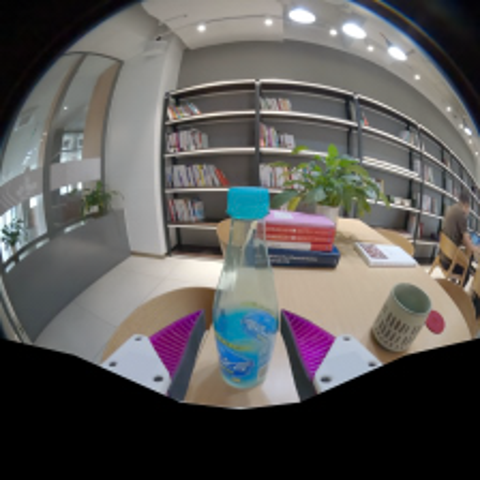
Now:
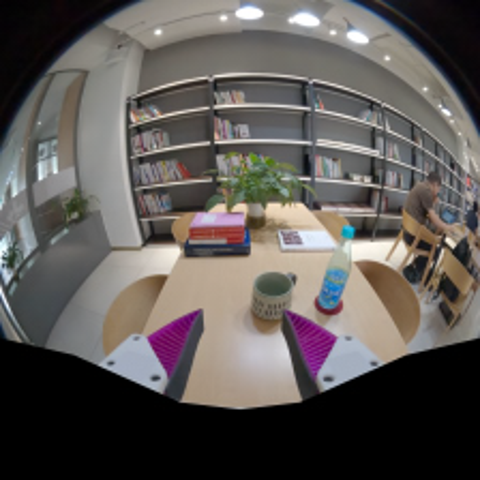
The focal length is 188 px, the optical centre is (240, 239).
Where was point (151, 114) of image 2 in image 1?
[190, 113]
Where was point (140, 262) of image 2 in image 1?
[161, 272]
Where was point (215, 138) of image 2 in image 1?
[260, 144]
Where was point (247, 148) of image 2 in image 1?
[292, 160]
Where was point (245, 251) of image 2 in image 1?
[331, 263]
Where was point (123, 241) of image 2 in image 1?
[145, 246]
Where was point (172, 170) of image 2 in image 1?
[209, 175]
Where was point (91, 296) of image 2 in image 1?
[99, 300]
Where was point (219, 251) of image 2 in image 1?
[298, 260]
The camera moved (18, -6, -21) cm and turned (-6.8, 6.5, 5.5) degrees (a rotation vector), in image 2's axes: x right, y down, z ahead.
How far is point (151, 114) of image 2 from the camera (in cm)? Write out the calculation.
Match in image 1: (190, 113)
Lens distortion: too large to triangulate
Depth by eye ≈ 166.5 cm
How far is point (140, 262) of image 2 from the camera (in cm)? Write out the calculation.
Match in image 1: (161, 272)
Lens distortion: too large to triangulate
Depth by eye ≈ 205.5 cm
